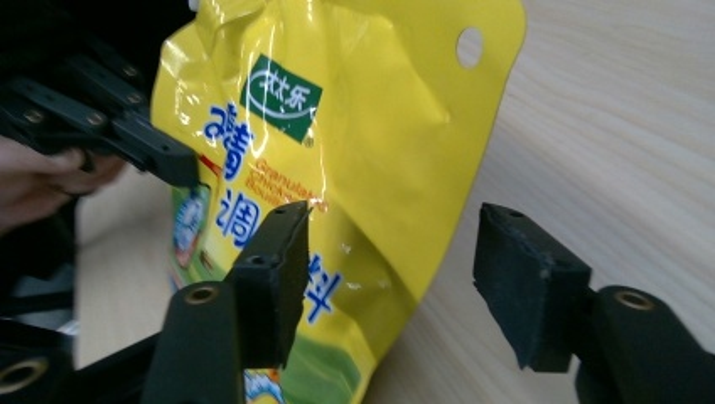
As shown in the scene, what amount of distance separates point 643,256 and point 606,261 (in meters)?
0.014

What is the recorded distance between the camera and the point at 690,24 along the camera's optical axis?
8.33 inches

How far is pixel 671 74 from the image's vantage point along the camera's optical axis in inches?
7.84

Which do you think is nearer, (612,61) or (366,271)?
(366,271)

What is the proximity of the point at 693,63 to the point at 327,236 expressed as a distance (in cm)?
22.2

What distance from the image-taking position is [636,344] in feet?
0.182

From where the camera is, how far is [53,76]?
18.8 centimetres

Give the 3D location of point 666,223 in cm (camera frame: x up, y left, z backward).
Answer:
(-1.0, -14.0, -16.4)

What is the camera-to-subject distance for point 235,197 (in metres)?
0.165

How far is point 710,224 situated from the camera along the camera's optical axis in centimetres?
15.7

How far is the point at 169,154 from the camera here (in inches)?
6.67

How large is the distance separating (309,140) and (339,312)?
68 millimetres

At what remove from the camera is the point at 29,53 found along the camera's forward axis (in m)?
0.180

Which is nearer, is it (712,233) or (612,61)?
(712,233)

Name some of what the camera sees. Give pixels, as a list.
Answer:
- pouch [363,108]

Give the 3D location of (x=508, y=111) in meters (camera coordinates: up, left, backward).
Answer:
(0.056, -0.094, -0.228)

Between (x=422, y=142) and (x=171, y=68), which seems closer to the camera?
(x=422, y=142)

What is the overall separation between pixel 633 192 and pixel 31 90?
0.295 metres
